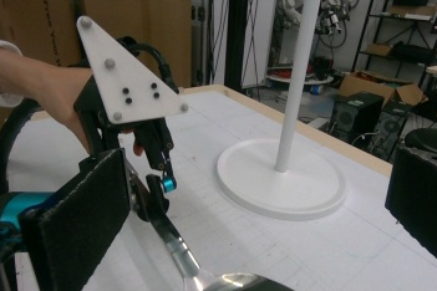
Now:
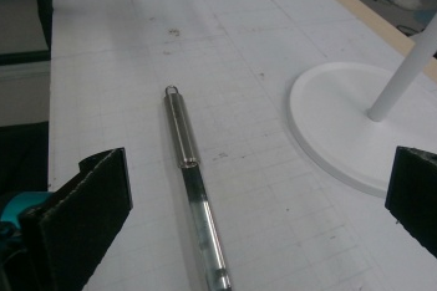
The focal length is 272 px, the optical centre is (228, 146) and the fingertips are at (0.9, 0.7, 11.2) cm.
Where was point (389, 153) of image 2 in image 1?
[296, 190]
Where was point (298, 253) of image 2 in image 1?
[245, 271]
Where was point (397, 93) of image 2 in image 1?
[287, 149]
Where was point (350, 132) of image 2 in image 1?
[265, 182]
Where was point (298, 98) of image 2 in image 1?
[223, 167]
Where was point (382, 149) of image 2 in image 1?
[291, 189]
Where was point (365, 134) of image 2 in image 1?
[276, 182]
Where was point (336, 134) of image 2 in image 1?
[256, 185]
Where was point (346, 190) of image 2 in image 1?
[273, 222]
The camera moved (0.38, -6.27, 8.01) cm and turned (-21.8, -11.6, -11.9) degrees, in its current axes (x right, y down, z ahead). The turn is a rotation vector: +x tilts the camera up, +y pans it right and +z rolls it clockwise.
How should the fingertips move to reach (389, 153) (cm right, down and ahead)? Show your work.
Same point in image 1: (296, 190)
Lens distortion: small
Corrected for the turn = (296, 190) rotated by (21.8, 11.6, 11.9) degrees = (358, 105)
Shift in y = 105 - 153 = -48 px
Pixels from centre = 105 - 146 = -41 px
Depth = (focal length · move down - pixels from centre · move ahead) / shift = (272 · (-6.27) - (-41) · 8.01) / (-48) = (-1705.44 - (-328.41)) / (-48) = -1377.03 / (-48) = 28.7 cm
Right of the camera = (x - centre x) · depth / focal length = (389 - 228) · 28.7 / 272 = 17.0 cm
Down from the camera = (y - centre y) · depth / focal length = (153 - 146) · 28.7 / 272 = 0.7 cm
From the fingertips = (right, down, depth) - fingertips = (17.0, 0.7, 28.7) - (0.9, 0.7, 11.2) = (16.1, 0.0, 17.5) cm
Would closing now pinch that exact spot? no
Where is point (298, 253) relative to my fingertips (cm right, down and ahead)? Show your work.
Same point in image 1: (245, 271)
Lens distortion: small
Corrected for the turn = (245, 271) rotated by (21.8, 11.6, 11.9) degrees = (283, 168)
Shift in y = 168 - 253 = -85 px
Pixels from centre = 168 - 146 = 22 px
Depth = (focal length · move down - pixels from centre · move ahead) / shift = (272 · (-6.27) - 22 · 8.01) / (-85) = (-1705.44 - 176.22) / (-85) = -1881.66 / (-85) = 22.1 cm
Right of the camera = (x - centre x) · depth / focal length = (298 - 228) · 22.1 / 272 = 5.7 cm
Down from the camera = (y - centre y) · depth / focal length = (253 - 146) · 22.1 / 272 = 8.7 cm
From the fingertips = (right, down, depth) - fingertips = (5.7, 8.7, 22.1) - (0.9, 0.7, 11.2) = (4.8, 8.0, 10.9) cm
Would closing now pinch that exact spot? no
